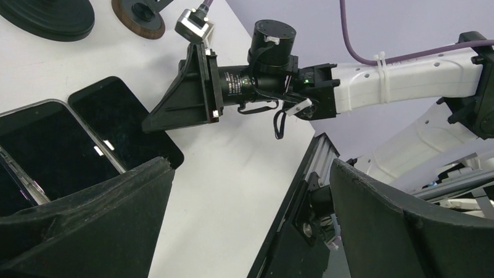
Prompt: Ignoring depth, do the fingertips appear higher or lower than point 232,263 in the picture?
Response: Higher

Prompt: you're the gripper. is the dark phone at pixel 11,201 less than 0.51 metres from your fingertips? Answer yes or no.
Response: Yes

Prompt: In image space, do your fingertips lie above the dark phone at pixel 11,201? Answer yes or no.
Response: Yes

